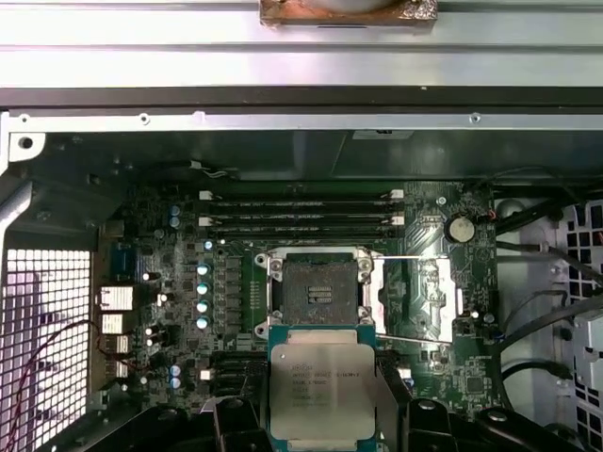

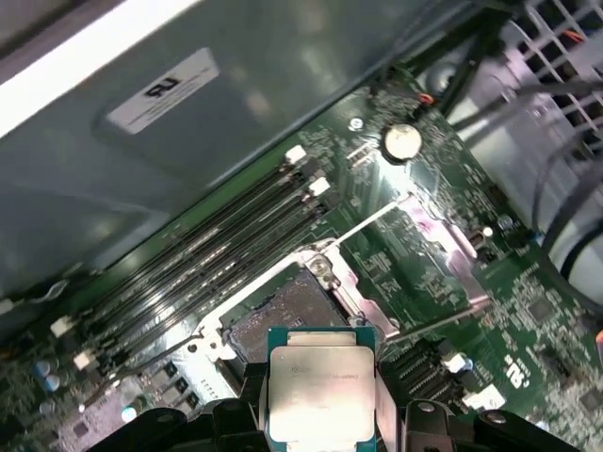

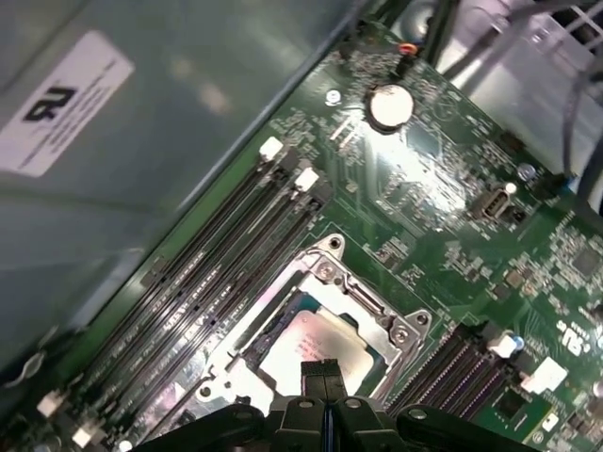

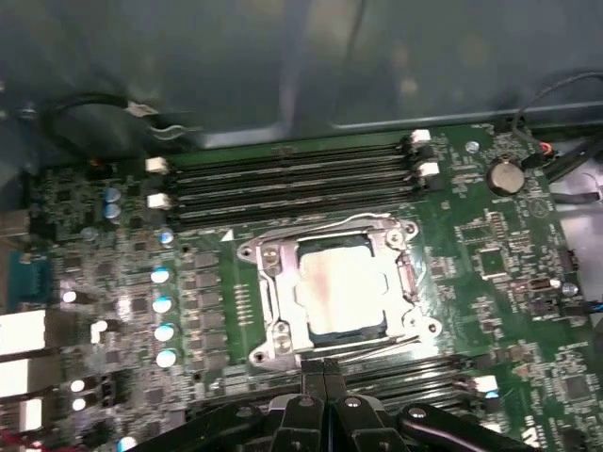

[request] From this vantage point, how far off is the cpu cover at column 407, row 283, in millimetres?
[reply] 203 millimetres.
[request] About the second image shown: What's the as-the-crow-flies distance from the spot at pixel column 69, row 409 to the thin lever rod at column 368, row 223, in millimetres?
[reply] 192 millimetres.
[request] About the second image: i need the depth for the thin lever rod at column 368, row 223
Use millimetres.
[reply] 209 millimetres.
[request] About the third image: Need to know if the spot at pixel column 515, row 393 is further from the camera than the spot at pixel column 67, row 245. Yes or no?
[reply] Yes.
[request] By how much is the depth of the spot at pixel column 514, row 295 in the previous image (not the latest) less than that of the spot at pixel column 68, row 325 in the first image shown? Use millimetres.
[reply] 53 millimetres.
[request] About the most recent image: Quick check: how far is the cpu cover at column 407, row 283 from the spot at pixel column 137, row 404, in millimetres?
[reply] 151 millimetres.
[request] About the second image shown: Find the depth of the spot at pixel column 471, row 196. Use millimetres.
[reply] 211 millimetres.
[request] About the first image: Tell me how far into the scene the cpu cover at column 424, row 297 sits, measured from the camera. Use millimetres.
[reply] 297 millimetres.
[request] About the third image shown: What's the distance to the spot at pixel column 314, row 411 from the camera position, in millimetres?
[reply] 106 millimetres.
